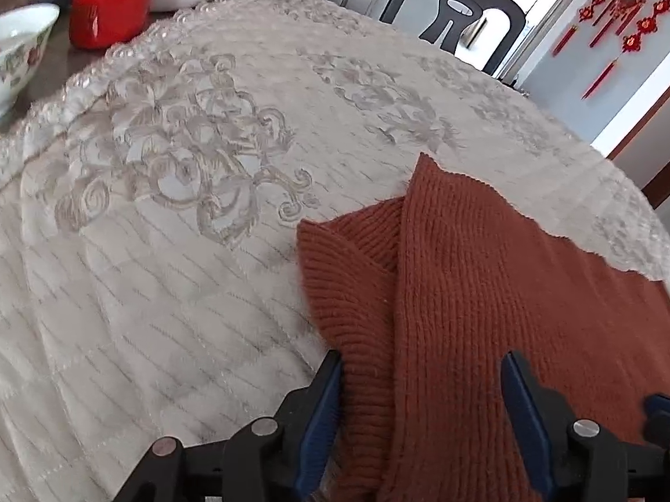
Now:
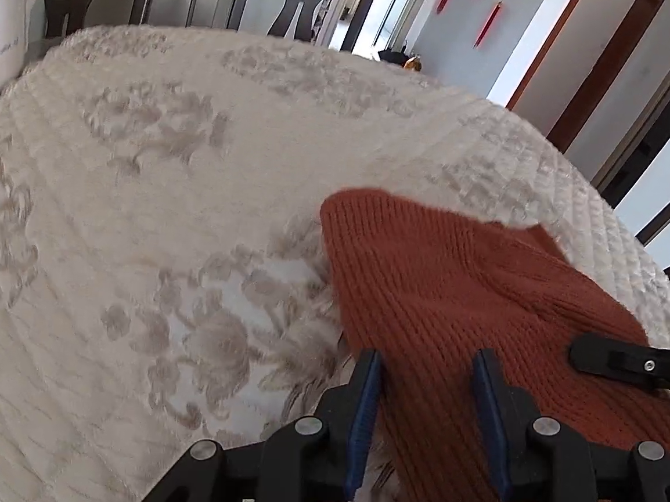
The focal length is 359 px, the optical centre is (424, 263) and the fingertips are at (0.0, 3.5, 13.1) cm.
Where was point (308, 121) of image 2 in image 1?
[506, 148]
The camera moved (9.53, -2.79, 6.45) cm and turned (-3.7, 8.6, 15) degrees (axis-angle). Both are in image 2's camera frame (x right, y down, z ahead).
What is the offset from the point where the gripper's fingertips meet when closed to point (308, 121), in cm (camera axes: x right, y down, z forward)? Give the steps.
In image 1: (506, 148)
Lens distortion: too large to triangulate
Depth by eye: about 27.5 cm
Right of the camera: about -9.8 cm
Down from the camera: about -12.0 cm
From the fingertips = (right, down, depth) - fingertips = (-9.8, -12.0, 27.5) - (0.0, 3.5, 13.1) = (-9.8, -15.5, 14.4) cm
Between the fingers? no
